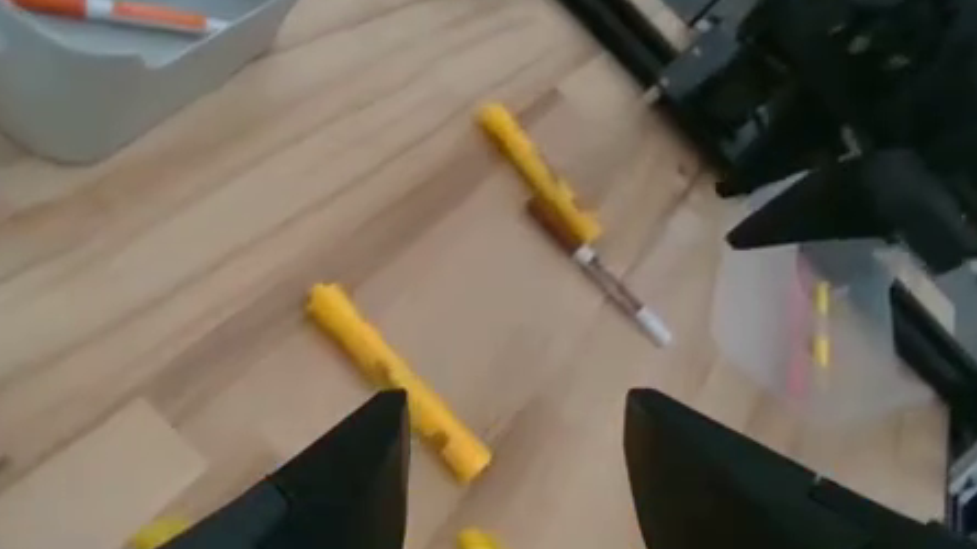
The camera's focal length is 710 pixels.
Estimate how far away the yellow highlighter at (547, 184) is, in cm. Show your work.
True span ≈ 12.2 cm
Opposite edges: (484, 106), (593, 241)
Span in pixels = √((593 − 484)² + (241 − 106)²) = 174 px
Distance from the camera = focal length × true span / span in pixels = 710 × 12.2 / 174 = 49.8 cm
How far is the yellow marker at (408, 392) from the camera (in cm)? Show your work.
True span ≈ 12.1 cm
Opposite edges: (312, 288), (480, 471)
Span in pixels = √((480 − 312)² + (471 − 288)²) = 248 px
Distance from the camera = focal length × true span / span in pixels = 710 × 12.1 / 248 = 34.6 cm
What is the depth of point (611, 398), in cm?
43.9
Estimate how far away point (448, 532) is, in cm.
33.7
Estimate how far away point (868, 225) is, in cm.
33.9
